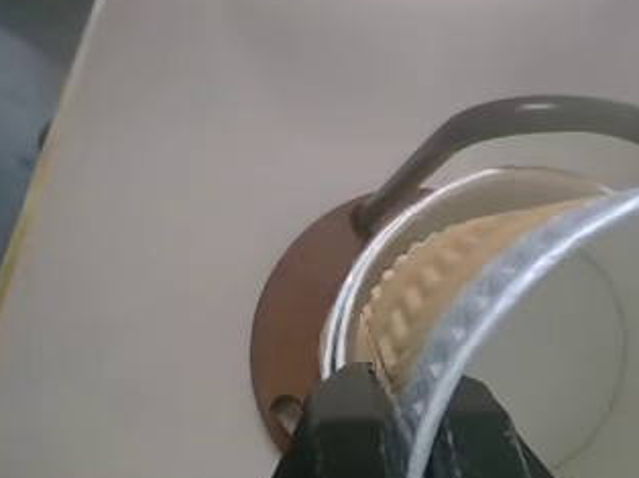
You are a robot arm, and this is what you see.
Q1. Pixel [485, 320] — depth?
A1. It's 7.7 cm away.

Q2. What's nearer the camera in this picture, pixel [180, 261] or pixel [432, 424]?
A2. That would be pixel [432, 424].

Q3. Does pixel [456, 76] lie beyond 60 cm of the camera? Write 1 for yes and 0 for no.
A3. 0

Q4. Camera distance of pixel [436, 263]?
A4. 10.1 cm or so.

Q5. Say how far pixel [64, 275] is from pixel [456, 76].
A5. Best guess: 13.8 cm.

